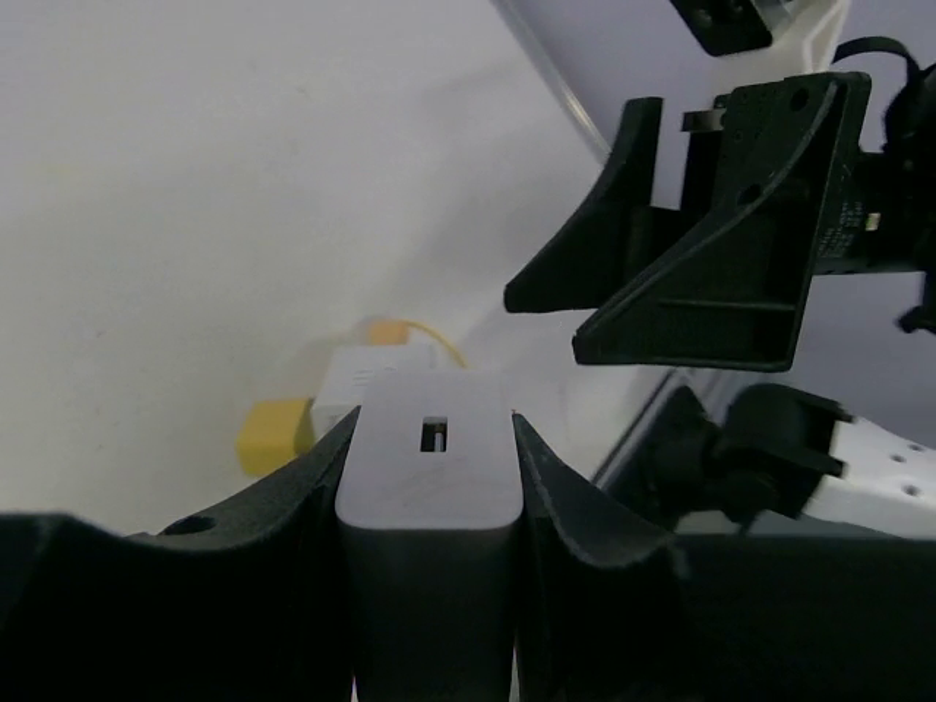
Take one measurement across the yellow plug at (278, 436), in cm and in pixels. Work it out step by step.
Actual span: about 3.9 cm
Opposite edges: (237, 440), (311, 434)
Apparent span = sqrt((311 - 237)^2 + (440 - 434)^2) = 74 px
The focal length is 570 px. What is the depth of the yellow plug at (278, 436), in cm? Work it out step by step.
Depth = focal length * actual span / apparent span = 570 * 3.9 / 74 = 30.0 cm
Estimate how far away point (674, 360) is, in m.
0.213
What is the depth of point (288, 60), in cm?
42.1
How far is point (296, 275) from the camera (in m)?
0.375
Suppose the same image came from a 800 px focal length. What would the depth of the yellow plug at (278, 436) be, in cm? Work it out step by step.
Depth = focal length * actual span / apparent span = 800 * 3.9 / 74 = 42.2 cm
